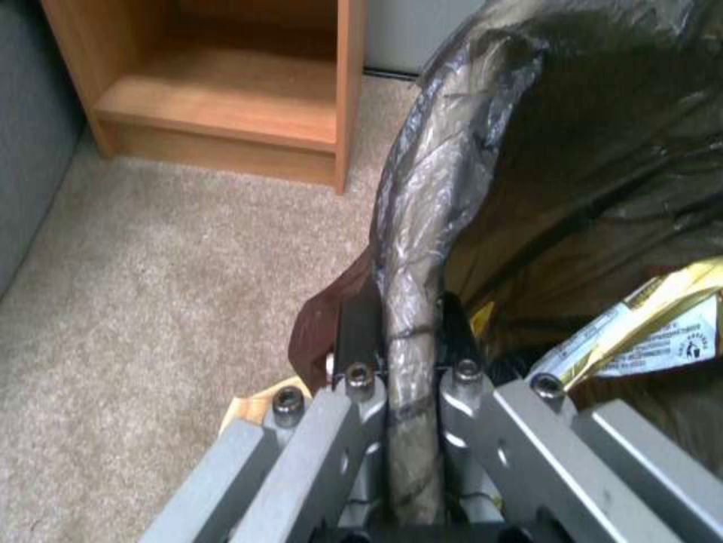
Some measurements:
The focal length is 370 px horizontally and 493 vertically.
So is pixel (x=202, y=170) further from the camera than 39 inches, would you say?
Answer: no
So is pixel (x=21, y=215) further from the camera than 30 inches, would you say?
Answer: no
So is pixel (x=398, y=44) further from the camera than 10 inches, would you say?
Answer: yes
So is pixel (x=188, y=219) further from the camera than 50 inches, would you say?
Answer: no
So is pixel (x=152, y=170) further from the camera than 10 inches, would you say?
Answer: yes
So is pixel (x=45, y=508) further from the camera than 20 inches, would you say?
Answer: no
